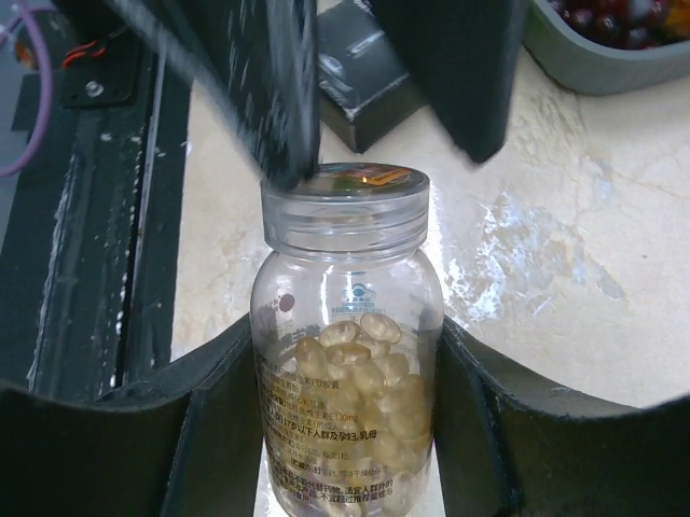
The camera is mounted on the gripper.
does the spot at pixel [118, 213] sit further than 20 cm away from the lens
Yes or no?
yes
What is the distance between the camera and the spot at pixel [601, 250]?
roughly 31.6 cm
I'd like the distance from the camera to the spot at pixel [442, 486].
roughly 11.6 cm
